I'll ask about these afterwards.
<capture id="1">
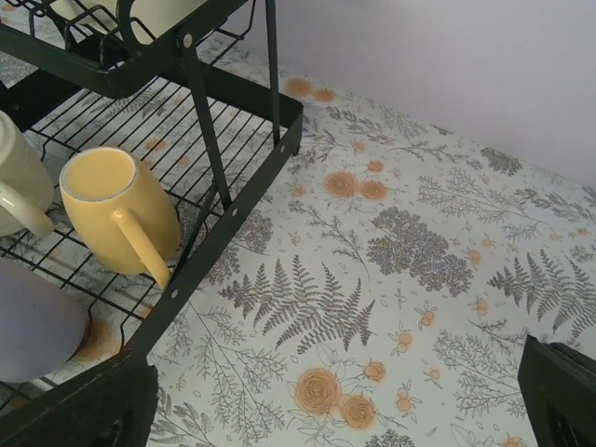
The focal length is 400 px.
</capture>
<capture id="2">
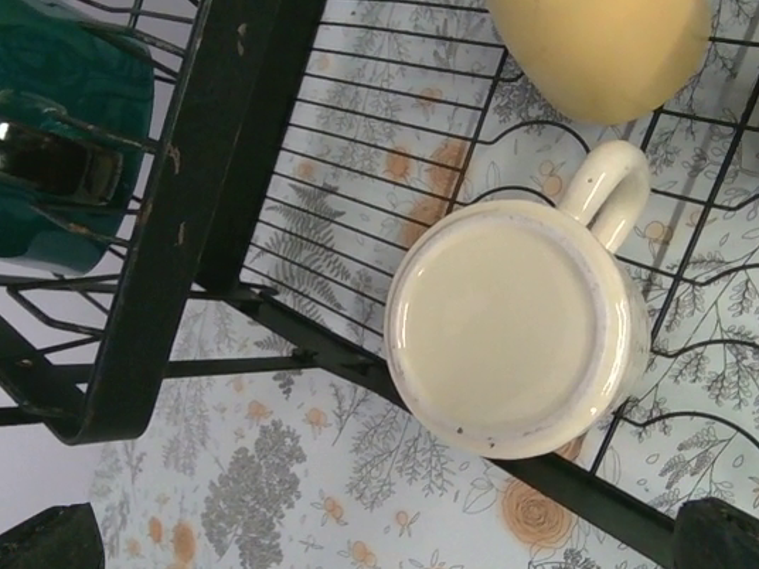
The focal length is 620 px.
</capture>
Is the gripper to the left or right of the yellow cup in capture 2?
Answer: left
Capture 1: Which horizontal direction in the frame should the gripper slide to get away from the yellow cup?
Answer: right
